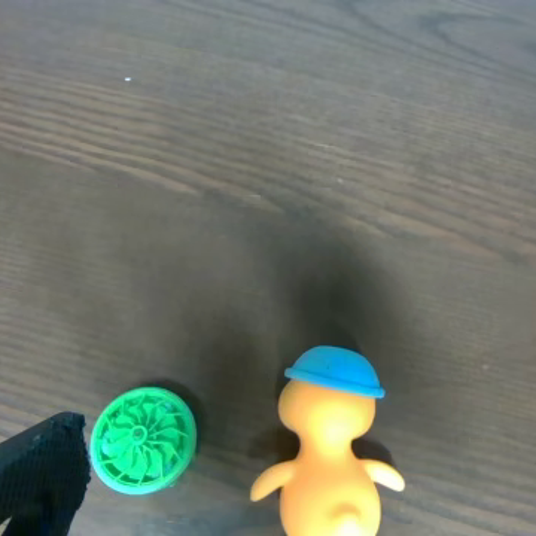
Prompt: Which way must you shift to be aligned with the blue cap at (335, 369): left or right? Format: JSON
Response: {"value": "right"}

Prompt: To get my fingers lined up with the green ribbed disc at (143, 438), which way and how far do I move sideways? Answer in inches. Format: JSON Count right as positive.
Response: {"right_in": -3.3}

